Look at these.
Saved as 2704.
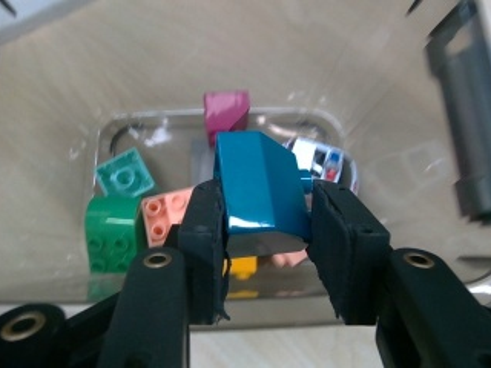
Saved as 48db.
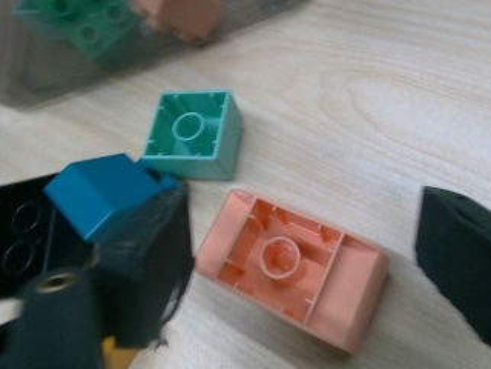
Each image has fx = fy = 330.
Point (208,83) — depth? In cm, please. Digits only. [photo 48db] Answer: 17.2
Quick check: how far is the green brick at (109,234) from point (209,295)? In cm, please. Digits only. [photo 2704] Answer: 15.4
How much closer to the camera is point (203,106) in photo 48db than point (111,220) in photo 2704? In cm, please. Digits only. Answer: 6.4
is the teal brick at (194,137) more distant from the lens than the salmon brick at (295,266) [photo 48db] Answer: Yes
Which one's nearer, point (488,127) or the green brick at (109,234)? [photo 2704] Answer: point (488,127)
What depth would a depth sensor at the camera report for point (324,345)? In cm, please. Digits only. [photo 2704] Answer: 22.8
